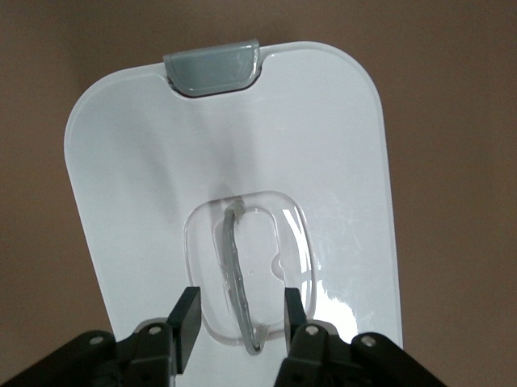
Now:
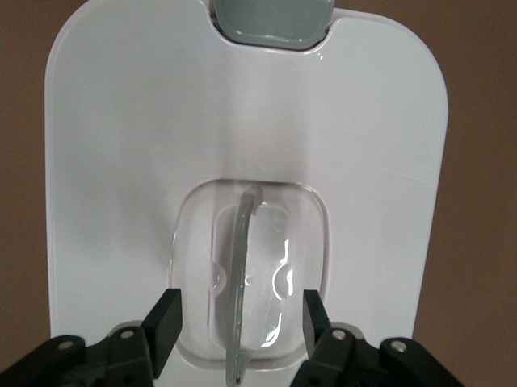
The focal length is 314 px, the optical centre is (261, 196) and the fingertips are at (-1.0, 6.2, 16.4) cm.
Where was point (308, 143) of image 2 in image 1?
[270, 157]
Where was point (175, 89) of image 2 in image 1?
[157, 142]
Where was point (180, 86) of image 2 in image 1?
[160, 139]
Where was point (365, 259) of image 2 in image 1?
[341, 236]
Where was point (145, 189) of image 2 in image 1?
[155, 221]
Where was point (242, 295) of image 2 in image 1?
[243, 287]
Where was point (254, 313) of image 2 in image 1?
[262, 296]
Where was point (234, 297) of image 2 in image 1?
[236, 291]
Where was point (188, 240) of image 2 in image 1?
[197, 250]
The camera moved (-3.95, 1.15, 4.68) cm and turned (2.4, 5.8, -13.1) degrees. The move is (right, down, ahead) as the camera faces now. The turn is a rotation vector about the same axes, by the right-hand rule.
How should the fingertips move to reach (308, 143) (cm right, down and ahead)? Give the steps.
Same point in image 1: (270, 157)
Lens distortion: small
With the camera's turn undone = (270, 157) rotated by (-2.4, -5.8, 13.1) degrees = (246, 170)
Shift in x = 246 − 308 = -62 px
Pixels from centre = 246 − 261 = -15 px
Depth = (focal length × move right − pixels from centre × move ahead) / shift = (314 × (-3.95) − (-15) × 4.68) / (-62) = (-1240.3 − (-70.2)) / (-62) = -1170.1 / (-62) = 18.9 cm
Right of the camera = (x − centre x) × depth / focal length = (308 − 261) × 18.9 / 314 = 2.8 cm
Down from the camera = (y − centre y) × depth / focal length = (143 − 196) × 18.9 / 314 = -3.2 cm
Offset = (right, down, depth) − fingertips = (2.8, -3.2, 18.9) − (-1.0, 6.2, 16.4) = (3.8, -9.4, 2.5) cm
Would the fingertips close on that exact spot? no
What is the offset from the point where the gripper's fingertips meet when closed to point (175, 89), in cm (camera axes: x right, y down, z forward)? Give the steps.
Same point in image 1: (157, 142)
Lens distortion: small
With the camera's turn undone = (157, 142) rotated by (-2.4, -5.8, 13.1) degrees = (136, 127)
Shift in x = 136 − 175 = -39 px
Pixels from centre = 136 − 261 = -125 px
Depth = (focal length × move right − pixels from centre × move ahead) / shift = (314 × (-3.95) − (-125) × 4.68) / (-39) = (-1240.3 − (-585)) / (-39) = -655.3 / (-39) = 16.8 cm
Right of the camera = (x − centre x) × depth / focal length = (175 − 261) × 16.8 / 314 = -4.6 cm
Down from the camera = (y − centre y) × depth / focal length = (89 − 196) × 16.8 / 314 = -5.7 cm
Offset = (right, down, depth) − fingertips = (-4.6, -5.7, 16.8) − (-1.0, 6.2, 16.4) = (-3.6, -11.9, 0.4) cm
Would the fingertips close on that exact spot? no
